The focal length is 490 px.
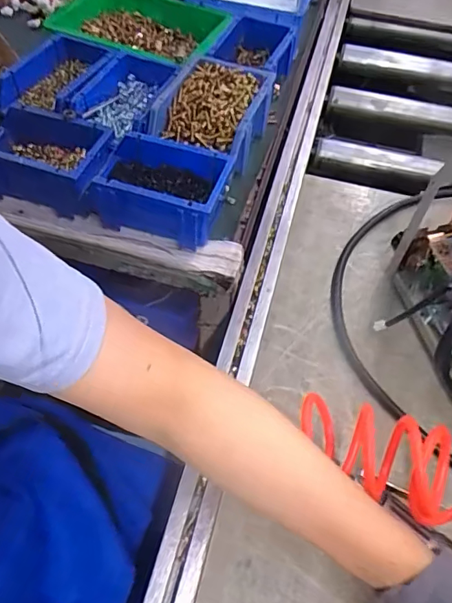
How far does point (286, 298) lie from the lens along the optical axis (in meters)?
0.569

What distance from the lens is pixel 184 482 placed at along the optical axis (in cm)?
43.9

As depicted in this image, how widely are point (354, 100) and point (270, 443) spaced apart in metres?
0.716

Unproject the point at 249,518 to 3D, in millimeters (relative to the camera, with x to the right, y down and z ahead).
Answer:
(21, 192, 430)

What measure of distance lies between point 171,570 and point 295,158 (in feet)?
1.865

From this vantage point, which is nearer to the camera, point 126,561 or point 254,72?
point 126,561

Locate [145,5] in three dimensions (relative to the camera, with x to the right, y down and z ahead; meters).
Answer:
(-0.137, -0.501, 0.823)

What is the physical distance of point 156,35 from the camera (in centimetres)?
81.8

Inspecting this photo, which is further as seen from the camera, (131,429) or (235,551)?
(235,551)

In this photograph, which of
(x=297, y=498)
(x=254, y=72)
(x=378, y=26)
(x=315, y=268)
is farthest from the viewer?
(x=378, y=26)

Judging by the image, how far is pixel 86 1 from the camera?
86.3cm

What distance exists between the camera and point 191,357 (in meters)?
0.358

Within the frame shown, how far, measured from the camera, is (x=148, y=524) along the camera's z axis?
1.682ft

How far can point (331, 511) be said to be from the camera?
319mm

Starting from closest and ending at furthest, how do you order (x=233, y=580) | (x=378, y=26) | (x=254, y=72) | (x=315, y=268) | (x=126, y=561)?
1. (x=233, y=580)
2. (x=126, y=561)
3. (x=315, y=268)
4. (x=254, y=72)
5. (x=378, y=26)

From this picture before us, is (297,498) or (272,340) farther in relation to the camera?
(272,340)

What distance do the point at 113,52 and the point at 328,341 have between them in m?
0.512

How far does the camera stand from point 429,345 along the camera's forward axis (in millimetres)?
531

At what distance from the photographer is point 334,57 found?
94.2 cm

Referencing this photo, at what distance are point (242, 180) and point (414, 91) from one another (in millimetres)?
523

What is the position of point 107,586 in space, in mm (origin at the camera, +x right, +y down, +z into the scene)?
(-116, 277, 473)

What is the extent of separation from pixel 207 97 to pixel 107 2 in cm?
38.1

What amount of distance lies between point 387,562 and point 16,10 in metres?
1.035
